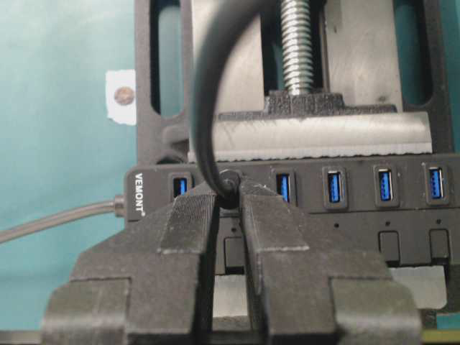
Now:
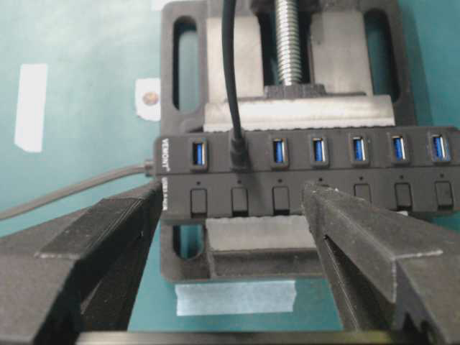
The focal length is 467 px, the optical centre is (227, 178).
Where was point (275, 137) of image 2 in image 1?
[279, 169]
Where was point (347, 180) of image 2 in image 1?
[370, 226]
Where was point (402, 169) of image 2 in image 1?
[439, 211]
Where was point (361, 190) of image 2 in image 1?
[388, 240]
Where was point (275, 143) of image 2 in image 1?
[279, 177]
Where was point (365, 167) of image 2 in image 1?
[393, 209]
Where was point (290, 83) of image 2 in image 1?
[298, 92]
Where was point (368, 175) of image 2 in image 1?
[396, 219]
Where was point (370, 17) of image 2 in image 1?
out of view
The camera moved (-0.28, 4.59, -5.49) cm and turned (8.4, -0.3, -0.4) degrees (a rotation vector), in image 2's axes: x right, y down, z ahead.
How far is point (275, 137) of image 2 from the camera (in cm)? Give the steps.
Match in image 1: (279, 169)
Lens distortion: small
Corrected for the turn = (279, 169) rotated by (-8.4, 0.3, 0.4) degrees = (282, 238)
Parallax in y = 238 − 137 = 101 px
Pixels from centre = 238 − 178 = 60 px
Depth = (focal length × move down − pixels from centre × move ahead) ÷ parallax = (467 × 4.59 − 60 × (-5.49)) ÷ 101 = (2143.53 − (-329.4)) ÷ 101 = 2472.93 ÷ 101 = 24.5 cm
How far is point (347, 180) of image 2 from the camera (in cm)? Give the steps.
Match in image 1: (370, 226)
Lens distortion: small
Corrected for the turn = (370, 226) rotated by (-8.4, 0.3, 0.4) degrees = (376, 298)
Parallax in y = 298 − 180 = 118 px
Pixels from centre = 298 − 178 = 120 px
Depth = (focal length × move down − pixels from centre × move ahead) ÷ parallax = (467 × 4.59 − 120 × (-5.49)) ÷ 118 = (2143.53 − (-658.8)) ÷ 118 = 2802.33 ÷ 118 = 23.7 cm
